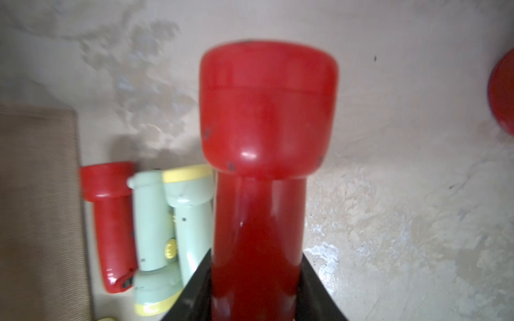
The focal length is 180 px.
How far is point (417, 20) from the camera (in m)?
0.179
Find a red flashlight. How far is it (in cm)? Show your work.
Pixel: (106, 190)
Endpoints: (107, 163), (115, 292)
Size in the image = √((115 - 107)² + (292 - 163)²) = 129 px
True size ≈ 11.8 cm
Depth = focal length · true size / size in the image = 180 · 11.8 / 129 = 16.5 cm
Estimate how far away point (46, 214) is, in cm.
20.1
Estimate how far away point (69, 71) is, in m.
0.222
